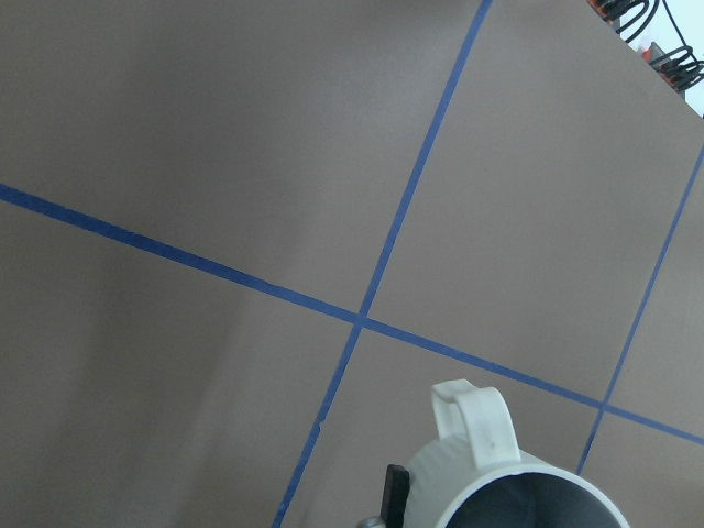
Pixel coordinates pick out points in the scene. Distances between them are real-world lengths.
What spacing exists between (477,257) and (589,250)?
6.61 inches

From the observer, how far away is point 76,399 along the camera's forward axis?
1.226 feet

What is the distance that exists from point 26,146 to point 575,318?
22.49 inches

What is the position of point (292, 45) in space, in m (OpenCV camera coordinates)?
(-0.048, -0.176, 0.408)

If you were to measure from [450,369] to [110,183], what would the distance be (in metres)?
0.362

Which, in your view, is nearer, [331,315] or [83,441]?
[83,441]

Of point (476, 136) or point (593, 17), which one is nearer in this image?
point (476, 136)

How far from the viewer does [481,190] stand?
0.516m

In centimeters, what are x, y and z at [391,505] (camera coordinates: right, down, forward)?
(1.9, 11.8, 25.3)

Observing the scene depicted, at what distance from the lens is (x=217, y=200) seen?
39.9 centimetres

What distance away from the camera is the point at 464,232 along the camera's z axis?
0.515m

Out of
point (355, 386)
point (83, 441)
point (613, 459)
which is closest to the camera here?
point (83, 441)

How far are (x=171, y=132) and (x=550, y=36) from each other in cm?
39.5

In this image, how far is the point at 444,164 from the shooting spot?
492 mm

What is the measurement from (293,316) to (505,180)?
26.1 centimetres

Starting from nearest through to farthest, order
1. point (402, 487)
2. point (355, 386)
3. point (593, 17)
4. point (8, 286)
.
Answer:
point (402, 487) < point (8, 286) < point (355, 386) < point (593, 17)

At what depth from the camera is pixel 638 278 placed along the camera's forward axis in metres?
0.654

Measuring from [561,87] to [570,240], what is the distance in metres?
0.168

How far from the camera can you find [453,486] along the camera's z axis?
0.750ft

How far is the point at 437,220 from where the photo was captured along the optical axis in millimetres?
497

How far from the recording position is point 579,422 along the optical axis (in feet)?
2.110

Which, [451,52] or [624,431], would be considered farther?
[624,431]

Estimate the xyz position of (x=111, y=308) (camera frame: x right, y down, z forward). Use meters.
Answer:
(-0.177, 0.031, 0.376)
